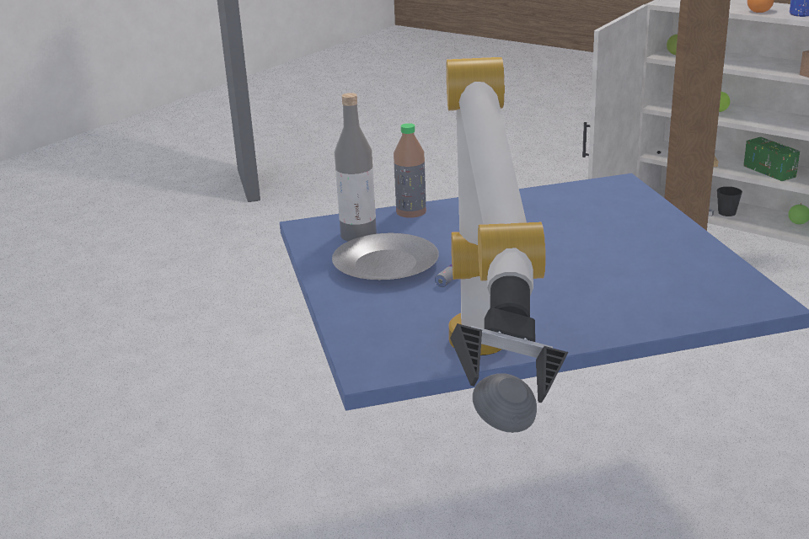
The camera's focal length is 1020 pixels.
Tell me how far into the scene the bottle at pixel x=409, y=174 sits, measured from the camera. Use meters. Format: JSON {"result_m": 2.15}
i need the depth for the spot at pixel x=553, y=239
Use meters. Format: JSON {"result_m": 2.07}
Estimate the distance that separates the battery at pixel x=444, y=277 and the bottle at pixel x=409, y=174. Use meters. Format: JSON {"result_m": 0.35}
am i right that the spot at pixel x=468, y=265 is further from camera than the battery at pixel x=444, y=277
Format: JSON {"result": false}
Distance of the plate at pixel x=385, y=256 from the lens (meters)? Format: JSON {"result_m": 2.02}
